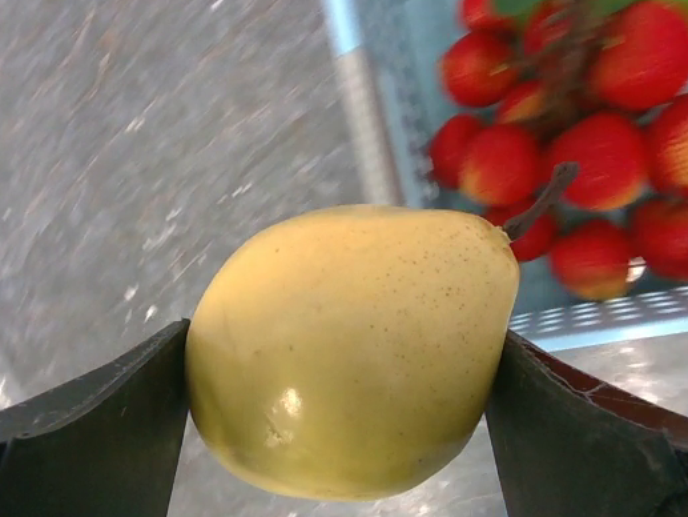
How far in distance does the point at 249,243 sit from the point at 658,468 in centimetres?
9.2

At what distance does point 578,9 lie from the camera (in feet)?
0.668

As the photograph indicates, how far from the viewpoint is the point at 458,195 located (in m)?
0.282

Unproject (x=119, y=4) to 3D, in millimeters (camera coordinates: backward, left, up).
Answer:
(-398, 172, 194)

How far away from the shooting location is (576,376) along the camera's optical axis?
0.335 feet

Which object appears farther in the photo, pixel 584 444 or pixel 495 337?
pixel 495 337

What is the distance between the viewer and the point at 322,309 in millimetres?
105

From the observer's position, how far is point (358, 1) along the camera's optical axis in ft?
0.788

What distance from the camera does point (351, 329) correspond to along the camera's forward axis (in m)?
0.103

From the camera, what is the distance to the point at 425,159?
0.273 metres

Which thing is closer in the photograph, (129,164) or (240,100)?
(240,100)

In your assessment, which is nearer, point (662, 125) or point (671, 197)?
point (662, 125)

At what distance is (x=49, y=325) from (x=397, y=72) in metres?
0.358

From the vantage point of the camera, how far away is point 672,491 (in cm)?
6.1

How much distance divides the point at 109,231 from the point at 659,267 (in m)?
0.370

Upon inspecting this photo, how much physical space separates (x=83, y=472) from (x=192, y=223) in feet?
1.001

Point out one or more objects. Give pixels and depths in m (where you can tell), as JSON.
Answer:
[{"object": "light-blue mesh basket", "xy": [370, 108]}, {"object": "yellow mango", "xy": [350, 348], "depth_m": 0.102}]

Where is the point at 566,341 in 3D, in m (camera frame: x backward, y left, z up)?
(-0.198, -0.085, -0.032)
